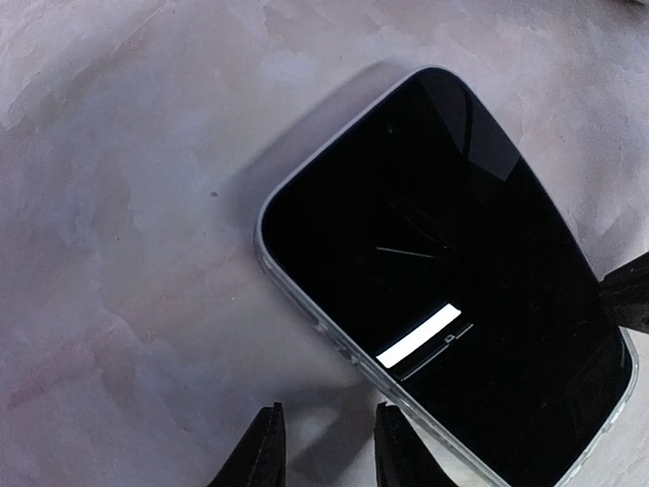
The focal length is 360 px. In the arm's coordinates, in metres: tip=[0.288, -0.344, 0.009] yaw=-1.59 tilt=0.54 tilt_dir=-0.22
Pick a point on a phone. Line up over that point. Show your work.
Phone: pixel (424, 249)
Where the gripper would land: (328, 416)
Offset right in the picture: about 0.028 m
Offset up in the picture: about 0.049 m
Picture right, in the arm's axes = (cos(yaw), sin(yaw)) = (cos(-1.59), sin(-1.59)) = (-0.019, -1.000)
Picture up, in the arm's axes = (-sin(yaw), cos(yaw)) = (1.000, -0.019)
Move = offset right * picture right + offset up * picture up = 0.028 * (-0.019, -1.000) + 0.049 * (1.000, -0.019) = (0.048, -0.029) m
New position = tip + move = (0.288, -0.344) + (0.048, -0.029) = (0.336, -0.373) m
Length of the move = sqrt(0.048^2 + (-0.029)^2) = 0.056 m
Lined up already (within 0.02 m)? 0.056 >= 0.02, so no
